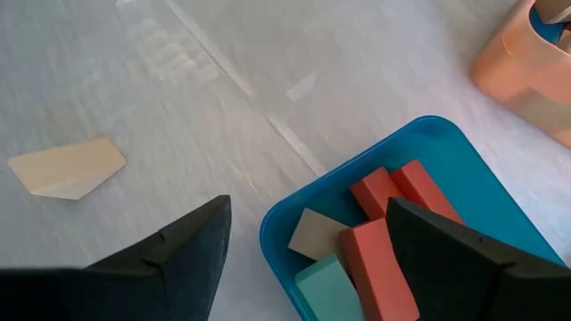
**Edge to edge, how wide is the tan block at (67, 168)?**
0.038 m

**The blue tray at (464, 156) — depth?**
0.166 m

